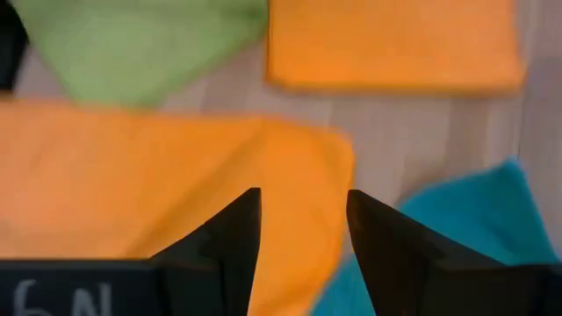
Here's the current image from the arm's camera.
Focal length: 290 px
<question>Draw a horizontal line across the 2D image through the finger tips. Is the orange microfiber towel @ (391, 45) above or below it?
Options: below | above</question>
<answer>above</answer>
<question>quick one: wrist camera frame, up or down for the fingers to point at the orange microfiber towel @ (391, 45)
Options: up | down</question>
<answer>up</answer>
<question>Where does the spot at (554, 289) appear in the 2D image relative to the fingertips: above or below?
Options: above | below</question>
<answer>below</answer>
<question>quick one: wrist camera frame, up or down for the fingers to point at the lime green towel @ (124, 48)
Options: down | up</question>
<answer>up</answer>
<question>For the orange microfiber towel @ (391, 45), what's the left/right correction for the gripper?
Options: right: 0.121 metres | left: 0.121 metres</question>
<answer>right: 0.121 metres</answer>
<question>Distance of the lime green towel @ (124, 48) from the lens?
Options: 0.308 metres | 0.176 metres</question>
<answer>0.308 metres</answer>
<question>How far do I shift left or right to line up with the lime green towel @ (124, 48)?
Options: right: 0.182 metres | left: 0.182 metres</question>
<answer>left: 0.182 metres</answer>
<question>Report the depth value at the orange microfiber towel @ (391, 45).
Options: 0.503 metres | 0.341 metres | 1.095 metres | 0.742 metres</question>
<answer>0.341 metres</answer>
